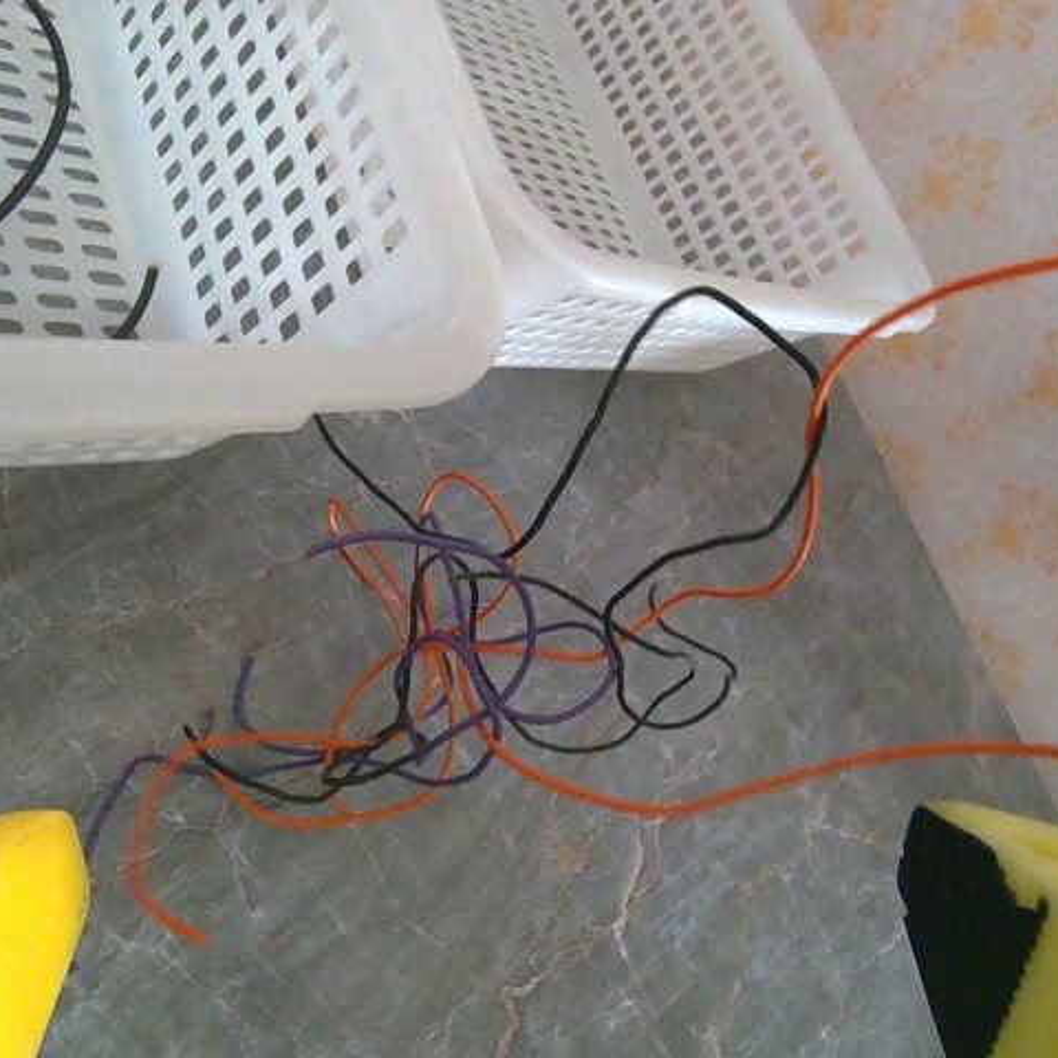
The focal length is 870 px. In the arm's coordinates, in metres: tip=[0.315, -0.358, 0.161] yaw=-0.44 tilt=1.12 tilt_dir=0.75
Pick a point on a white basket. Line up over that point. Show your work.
White basket: pixel (254, 148)
Where the gripper would land: (106, 948)
Gap right in the image ≈ -0.019 m (measured parallel to the ground, though from here the point appears right of the landing spot)
Gap up in the image ≈ 0.200 m
Image right, in the arm's axes = (cos(yaw), sin(yaw)) = (cos(-0.44), sin(-0.44)) = (0.905, -0.426)
Image up, in the arm's axes = (-sin(yaw), cos(yaw)) = (0.426, 0.905)
Move = gap right * image right + gap up * image up = -0.019 * (0.905, -0.426) + 0.200 * (0.426, 0.905) = (0.068, 0.189) m
Target = tip + move = (0.315, -0.358) + (0.068, 0.189) = (0.383, -0.169) m
Length of the move = sqrt(0.068^2 + 0.189^2) = 0.201 m
Lined up before moving (within 0.02 m)? 0.201 >= 0.02, so no
